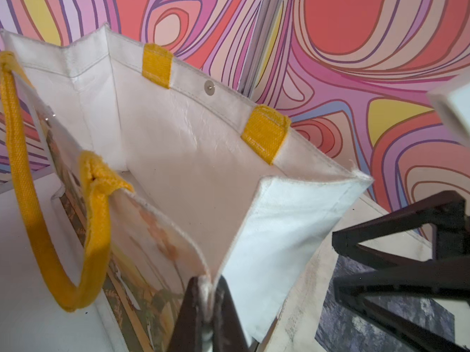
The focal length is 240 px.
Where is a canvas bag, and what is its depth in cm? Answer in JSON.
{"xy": [105, 101], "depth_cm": 32.8}
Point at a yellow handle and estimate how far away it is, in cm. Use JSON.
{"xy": [102, 188], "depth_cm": 11.5}
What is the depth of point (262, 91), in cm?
69.1
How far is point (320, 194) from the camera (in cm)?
13.2
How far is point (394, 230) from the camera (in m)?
0.171
